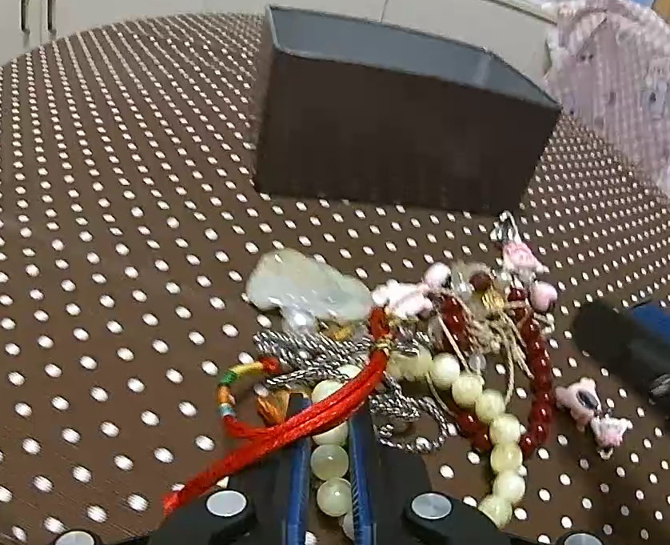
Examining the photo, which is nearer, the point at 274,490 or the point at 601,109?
the point at 274,490

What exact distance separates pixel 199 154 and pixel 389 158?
0.093 m

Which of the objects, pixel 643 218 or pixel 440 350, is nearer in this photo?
pixel 440 350

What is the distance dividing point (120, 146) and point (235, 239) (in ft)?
0.299

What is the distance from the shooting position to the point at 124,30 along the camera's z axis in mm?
374

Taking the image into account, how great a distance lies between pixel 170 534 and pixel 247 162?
0.197 m

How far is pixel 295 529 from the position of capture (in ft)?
0.231

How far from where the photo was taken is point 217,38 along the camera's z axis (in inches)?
15.25

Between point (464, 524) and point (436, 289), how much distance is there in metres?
0.117

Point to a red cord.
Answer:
(303, 426)

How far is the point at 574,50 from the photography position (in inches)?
37.48

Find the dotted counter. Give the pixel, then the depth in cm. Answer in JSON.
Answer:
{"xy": [71, 274], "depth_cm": 15.6}

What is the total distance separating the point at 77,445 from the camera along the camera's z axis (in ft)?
0.368

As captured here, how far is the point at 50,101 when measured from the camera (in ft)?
0.824

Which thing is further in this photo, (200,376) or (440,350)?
(440,350)

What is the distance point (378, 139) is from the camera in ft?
0.687

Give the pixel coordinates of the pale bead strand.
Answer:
(331, 462)

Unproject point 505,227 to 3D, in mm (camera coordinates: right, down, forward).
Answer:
(83, -22, 231)

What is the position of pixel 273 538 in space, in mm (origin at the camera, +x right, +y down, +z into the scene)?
(-10, 41, 68)

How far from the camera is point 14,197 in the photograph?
0.180 meters
